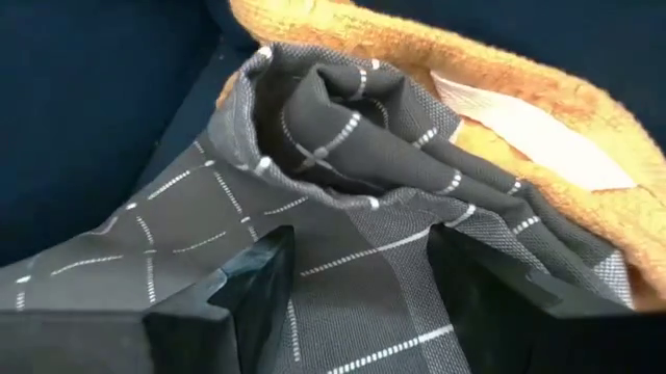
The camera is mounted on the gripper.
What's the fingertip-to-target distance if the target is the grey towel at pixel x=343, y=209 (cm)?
roughly 1.3 centimeters
